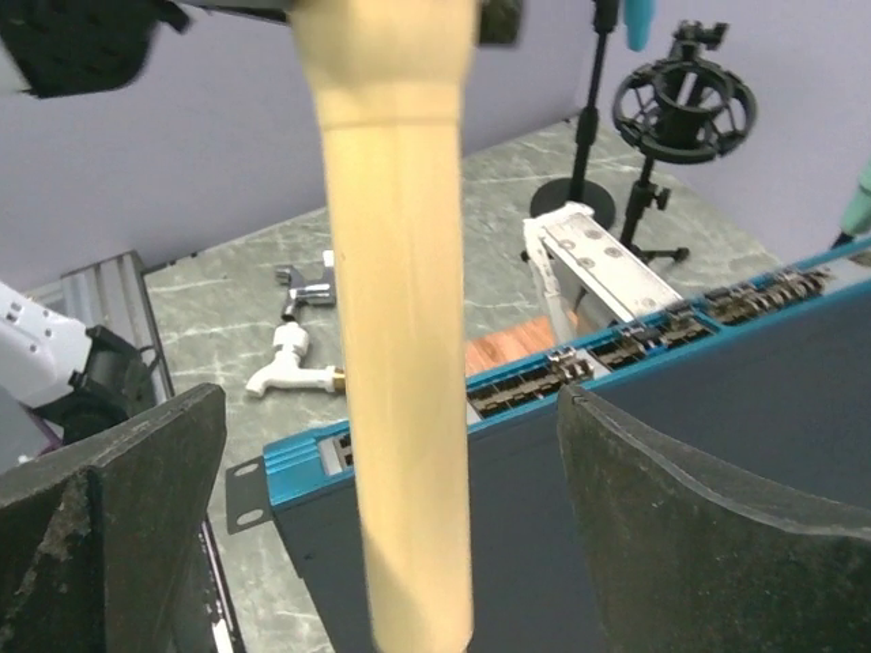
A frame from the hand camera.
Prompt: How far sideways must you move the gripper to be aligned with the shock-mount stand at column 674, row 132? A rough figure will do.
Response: right 187mm

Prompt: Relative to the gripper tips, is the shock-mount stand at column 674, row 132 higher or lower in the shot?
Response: higher

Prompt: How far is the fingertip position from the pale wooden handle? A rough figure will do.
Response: 81mm

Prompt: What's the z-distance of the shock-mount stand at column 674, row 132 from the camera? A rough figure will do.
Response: 407mm

